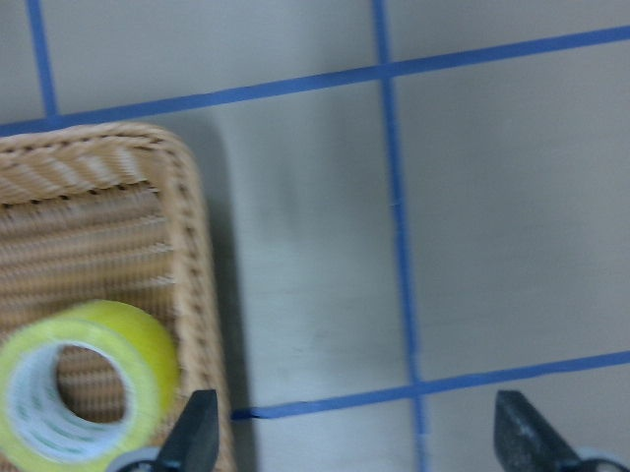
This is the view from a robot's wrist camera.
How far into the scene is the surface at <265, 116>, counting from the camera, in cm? 33.3 cm
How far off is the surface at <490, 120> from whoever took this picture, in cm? 33.4 cm
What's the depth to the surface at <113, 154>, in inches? 11.4 in
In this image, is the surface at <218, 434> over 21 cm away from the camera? no
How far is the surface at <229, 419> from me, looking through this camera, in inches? 14.4 in
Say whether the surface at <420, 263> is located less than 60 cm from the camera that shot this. yes
